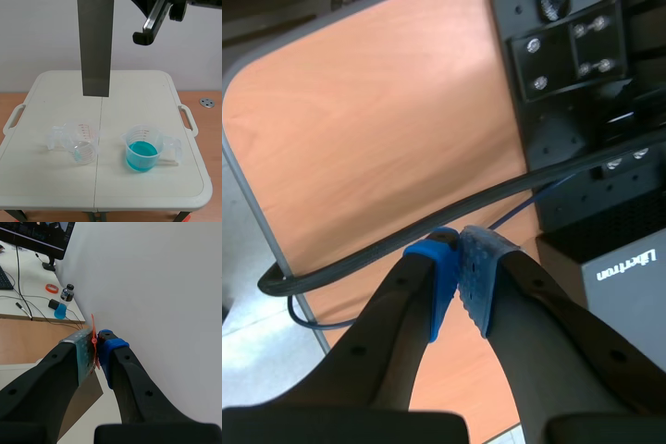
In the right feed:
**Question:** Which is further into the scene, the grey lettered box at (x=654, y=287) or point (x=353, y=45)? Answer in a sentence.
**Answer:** Between the grey lettered box at (x=654, y=287) and point (x=353, y=45), the one lying at greater depth is the grey lettered box at (x=654, y=287).

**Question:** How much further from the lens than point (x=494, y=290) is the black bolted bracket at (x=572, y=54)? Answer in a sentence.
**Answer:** The extra depth of the black bolted bracket at (x=572, y=54) over point (x=494, y=290) is 0.21 meters.

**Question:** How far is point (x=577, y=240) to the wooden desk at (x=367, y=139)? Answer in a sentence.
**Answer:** Going straight from point (x=577, y=240) to the wooden desk at (x=367, y=139) covers 0.21 meters.

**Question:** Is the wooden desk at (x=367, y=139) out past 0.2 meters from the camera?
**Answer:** Yes

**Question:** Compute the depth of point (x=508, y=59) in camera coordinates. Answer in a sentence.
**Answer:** The distance between the lens and point (x=508, y=59) is 0.31 meters.

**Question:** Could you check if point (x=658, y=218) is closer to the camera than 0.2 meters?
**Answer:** No

